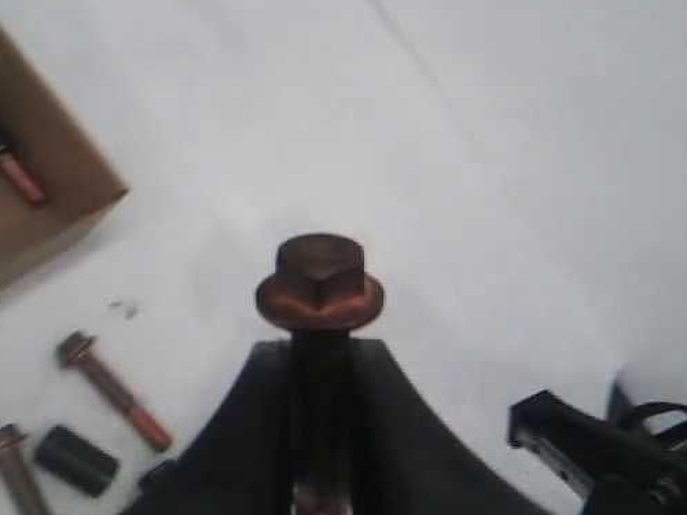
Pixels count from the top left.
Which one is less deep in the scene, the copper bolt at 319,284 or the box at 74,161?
copper bolt
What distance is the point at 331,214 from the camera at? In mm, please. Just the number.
588
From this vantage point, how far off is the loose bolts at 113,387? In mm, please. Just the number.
366
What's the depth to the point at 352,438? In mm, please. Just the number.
102
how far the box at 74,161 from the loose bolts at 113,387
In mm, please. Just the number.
125
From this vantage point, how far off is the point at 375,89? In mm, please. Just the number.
720
